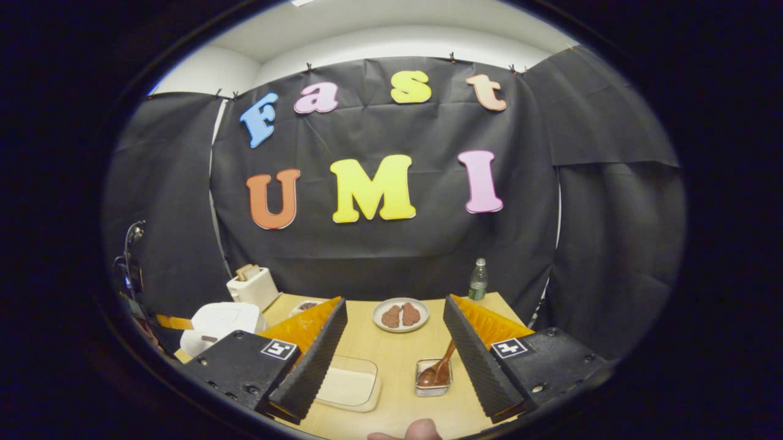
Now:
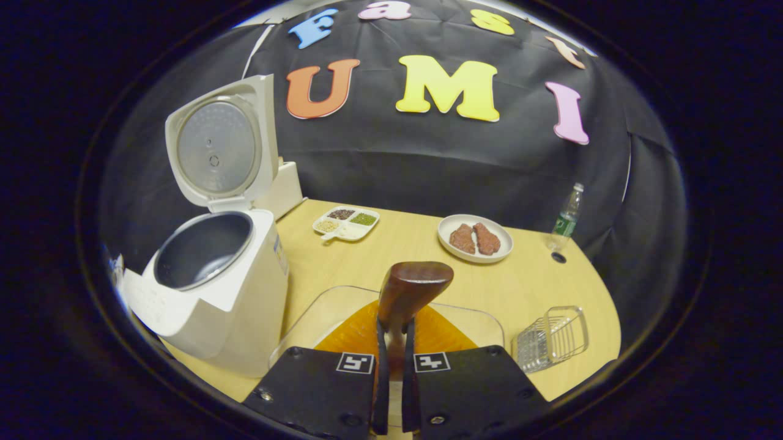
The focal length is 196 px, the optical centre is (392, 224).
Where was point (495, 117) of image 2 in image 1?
[412, 213]
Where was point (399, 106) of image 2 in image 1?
[335, 218]
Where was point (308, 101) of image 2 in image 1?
[267, 212]
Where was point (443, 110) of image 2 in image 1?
[369, 217]
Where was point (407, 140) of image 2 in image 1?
[346, 246]
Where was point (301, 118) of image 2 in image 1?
[265, 228]
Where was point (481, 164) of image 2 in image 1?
[405, 255]
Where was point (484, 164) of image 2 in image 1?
[408, 255]
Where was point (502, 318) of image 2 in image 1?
[411, 370]
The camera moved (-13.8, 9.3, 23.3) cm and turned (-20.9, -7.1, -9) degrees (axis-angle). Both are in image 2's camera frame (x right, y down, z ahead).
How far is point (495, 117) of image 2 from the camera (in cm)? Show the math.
Match in image 1: (412, 213)
Lens distortion: too large to triangulate
Depth by eye ≈ 50.0 cm
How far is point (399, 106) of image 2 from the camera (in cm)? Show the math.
Match in image 1: (335, 218)
Lens distortion: too large to triangulate
Depth by eye ≈ 54.6 cm
